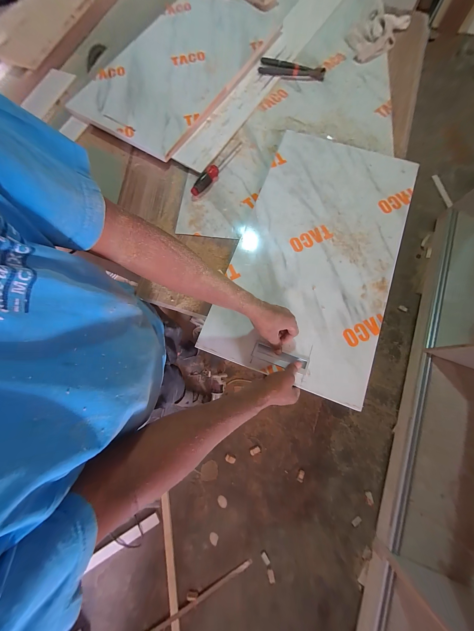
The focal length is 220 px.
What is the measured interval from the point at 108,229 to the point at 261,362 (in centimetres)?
38.4

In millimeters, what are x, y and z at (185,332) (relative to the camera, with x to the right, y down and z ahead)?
(-328, 107, 1387)

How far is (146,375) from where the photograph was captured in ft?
1.032

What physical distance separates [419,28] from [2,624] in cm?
176.3

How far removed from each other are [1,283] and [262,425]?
1334mm

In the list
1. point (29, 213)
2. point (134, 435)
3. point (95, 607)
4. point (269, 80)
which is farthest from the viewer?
point (95, 607)

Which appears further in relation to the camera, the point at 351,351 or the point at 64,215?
the point at 351,351

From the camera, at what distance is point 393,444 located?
4.190ft

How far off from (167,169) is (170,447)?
0.752 metres

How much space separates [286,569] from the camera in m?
1.090

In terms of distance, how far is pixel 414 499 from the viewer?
3.688 ft

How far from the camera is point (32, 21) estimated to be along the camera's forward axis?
96.1cm

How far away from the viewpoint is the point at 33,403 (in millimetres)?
169

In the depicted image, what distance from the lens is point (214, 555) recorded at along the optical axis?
1114mm

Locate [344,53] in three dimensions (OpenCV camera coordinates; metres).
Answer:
(0.407, -0.997, 0.825)

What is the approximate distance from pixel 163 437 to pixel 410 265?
1954 mm

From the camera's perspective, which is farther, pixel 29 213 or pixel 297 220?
pixel 297 220

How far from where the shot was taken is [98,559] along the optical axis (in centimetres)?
111.4

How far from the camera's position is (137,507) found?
260 millimetres

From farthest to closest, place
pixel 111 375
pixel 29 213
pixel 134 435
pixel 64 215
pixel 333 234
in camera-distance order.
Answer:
pixel 333 234 → pixel 134 435 → pixel 111 375 → pixel 64 215 → pixel 29 213

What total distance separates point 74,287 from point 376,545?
171.9cm

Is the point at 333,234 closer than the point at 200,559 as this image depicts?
Yes

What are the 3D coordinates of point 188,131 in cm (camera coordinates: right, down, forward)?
(-15.3, -58.1, 68.6)
